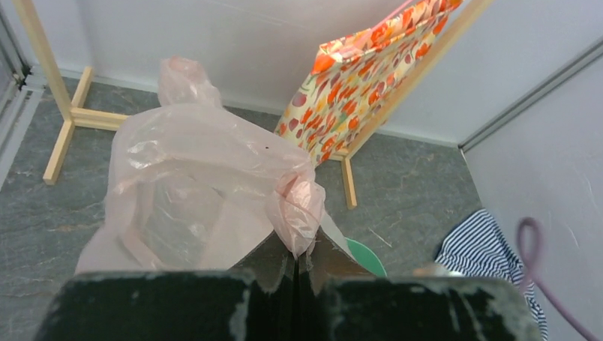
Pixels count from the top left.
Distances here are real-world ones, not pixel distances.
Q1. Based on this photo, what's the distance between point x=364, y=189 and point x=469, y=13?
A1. 17.4 in

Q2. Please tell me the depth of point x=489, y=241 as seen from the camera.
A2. 33.7 in

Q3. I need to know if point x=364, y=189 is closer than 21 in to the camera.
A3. no

